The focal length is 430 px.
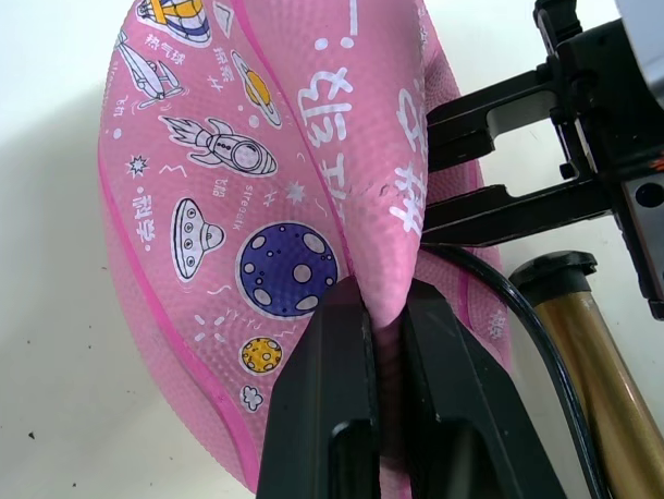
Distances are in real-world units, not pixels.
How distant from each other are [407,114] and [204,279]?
71 millimetres

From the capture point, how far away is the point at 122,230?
128 millimetres

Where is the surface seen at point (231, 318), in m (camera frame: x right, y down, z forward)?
(-0.027, 0.018, 0.113)

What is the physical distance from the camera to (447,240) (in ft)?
0.44

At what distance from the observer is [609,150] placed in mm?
114

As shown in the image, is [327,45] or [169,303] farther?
[169,303]

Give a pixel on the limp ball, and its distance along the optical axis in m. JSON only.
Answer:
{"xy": [236, 203], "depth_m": 0.122}

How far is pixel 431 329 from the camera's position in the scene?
0.07m

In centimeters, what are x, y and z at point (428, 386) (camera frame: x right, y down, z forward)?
(1.4, 2.0, 6.1)

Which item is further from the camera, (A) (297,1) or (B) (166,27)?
(B) (166,27)

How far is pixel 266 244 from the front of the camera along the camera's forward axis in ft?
0.39

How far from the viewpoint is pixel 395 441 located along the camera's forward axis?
7.2cm

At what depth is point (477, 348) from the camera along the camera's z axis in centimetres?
6.8

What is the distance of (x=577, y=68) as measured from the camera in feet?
0.38

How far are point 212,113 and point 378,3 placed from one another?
0.07 metres

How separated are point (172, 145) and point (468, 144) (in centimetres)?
9.4

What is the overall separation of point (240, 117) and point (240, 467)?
0.10m
